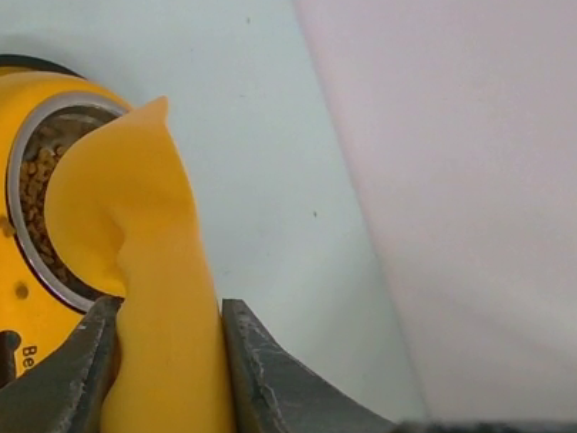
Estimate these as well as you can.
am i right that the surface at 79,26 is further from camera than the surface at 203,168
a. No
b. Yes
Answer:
a
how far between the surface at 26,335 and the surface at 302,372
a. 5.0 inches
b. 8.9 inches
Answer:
b
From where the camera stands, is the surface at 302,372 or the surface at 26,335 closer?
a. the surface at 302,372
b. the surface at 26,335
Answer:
a
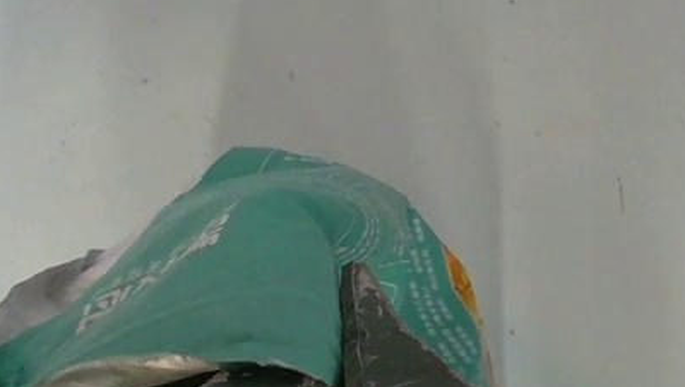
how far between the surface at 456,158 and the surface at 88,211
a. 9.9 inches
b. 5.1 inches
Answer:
a
